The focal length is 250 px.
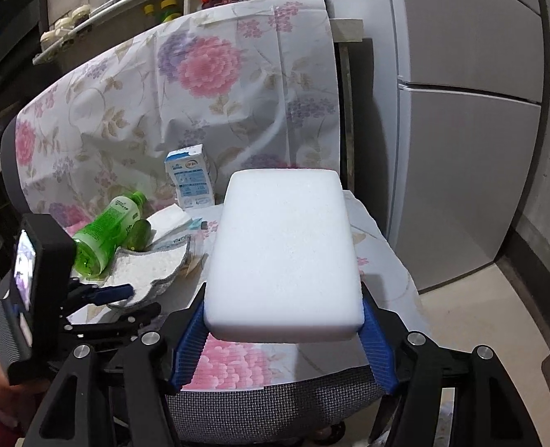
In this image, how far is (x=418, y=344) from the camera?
6.9cm

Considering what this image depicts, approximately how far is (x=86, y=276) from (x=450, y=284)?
3.136ft

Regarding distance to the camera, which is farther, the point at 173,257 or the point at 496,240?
the point at 496,240

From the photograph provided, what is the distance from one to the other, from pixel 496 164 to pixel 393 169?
287 millimetres

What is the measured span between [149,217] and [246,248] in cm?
36.7

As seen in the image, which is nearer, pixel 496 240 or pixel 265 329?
pixel 265 329

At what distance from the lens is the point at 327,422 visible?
15.2 cm

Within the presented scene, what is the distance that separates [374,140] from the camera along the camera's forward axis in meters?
0.538

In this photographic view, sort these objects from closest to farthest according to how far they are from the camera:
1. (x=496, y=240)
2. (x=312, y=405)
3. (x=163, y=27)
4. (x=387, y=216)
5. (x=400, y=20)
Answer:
(x=312, y=405) < (x=400, y=20) < (x=163, y=27) < (x=387, y=216) < (x=496, y=240)

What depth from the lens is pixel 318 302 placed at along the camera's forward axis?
0.097m

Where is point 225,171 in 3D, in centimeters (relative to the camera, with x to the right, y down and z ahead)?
(-9.0, -9.4, 44.5)

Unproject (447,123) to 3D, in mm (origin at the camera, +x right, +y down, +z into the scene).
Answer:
(320, -188, 369)

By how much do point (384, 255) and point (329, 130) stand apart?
0.233m

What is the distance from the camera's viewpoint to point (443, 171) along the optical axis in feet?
1.413

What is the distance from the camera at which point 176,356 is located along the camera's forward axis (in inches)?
2.80

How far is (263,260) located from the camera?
0.365 ft

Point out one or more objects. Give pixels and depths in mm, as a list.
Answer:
- white rectangular foam block (284, 256): 112 mm

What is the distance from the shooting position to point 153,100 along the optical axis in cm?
36.3
